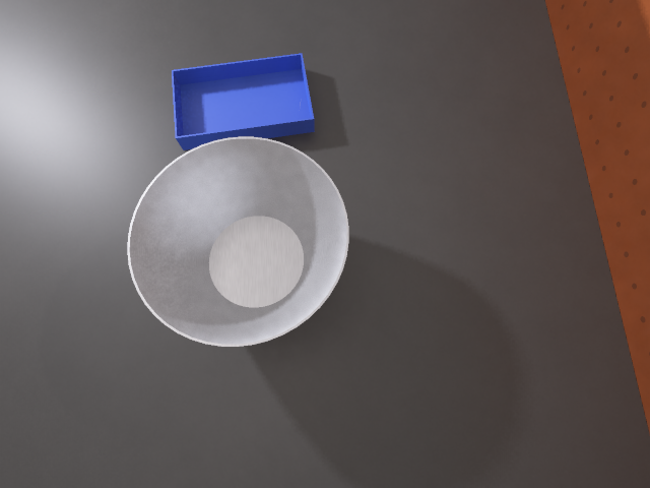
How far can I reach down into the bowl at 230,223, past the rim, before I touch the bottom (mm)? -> 70 millimeters
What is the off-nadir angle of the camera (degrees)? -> 17°
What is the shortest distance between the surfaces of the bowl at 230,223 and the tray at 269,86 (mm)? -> 56 millimeters
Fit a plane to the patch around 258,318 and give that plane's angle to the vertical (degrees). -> 30°
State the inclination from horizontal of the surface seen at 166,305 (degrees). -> 71°
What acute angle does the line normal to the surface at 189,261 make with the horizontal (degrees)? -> 31°
